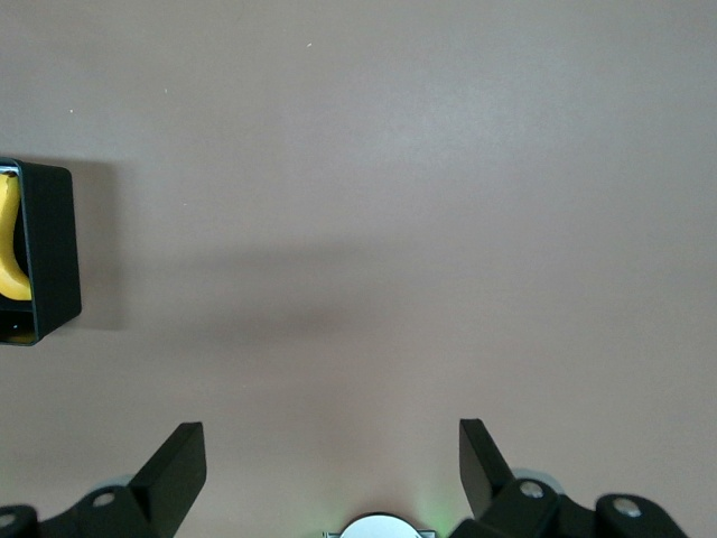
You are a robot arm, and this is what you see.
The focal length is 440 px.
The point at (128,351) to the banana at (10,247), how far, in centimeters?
around 21.6 centimetres

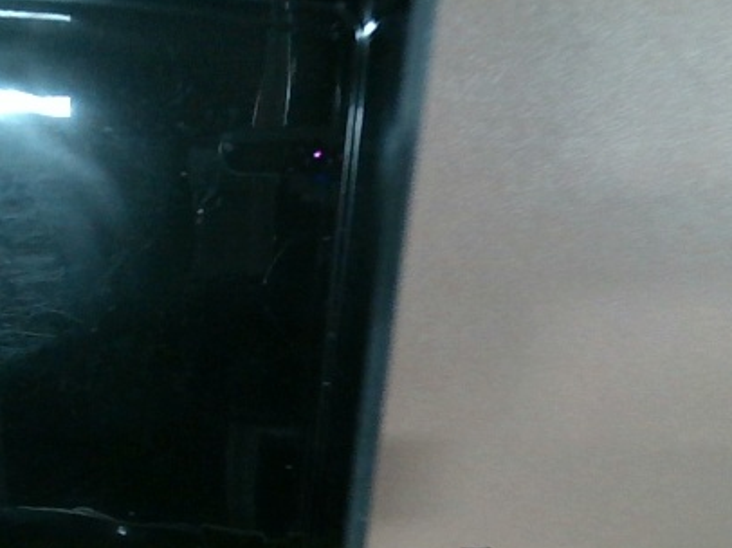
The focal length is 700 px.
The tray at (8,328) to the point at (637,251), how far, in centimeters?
around 18.6 centimetres

